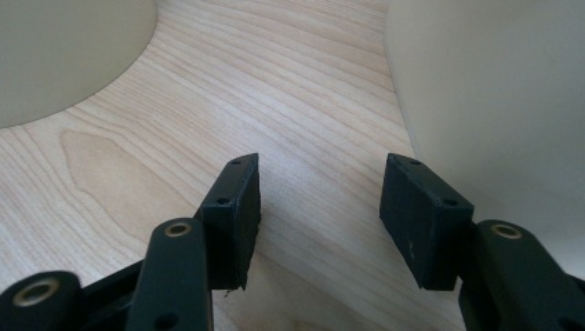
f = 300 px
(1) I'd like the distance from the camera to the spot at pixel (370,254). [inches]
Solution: 4.0 in
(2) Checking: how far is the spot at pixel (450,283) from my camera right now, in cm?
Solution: 7.2 cm
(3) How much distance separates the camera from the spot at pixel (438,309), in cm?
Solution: 9.2 cm
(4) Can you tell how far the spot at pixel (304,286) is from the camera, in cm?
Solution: 9.7 cm
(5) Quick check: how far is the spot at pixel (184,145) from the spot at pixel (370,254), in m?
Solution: 0.086 m
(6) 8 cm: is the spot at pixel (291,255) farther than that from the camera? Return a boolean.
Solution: true
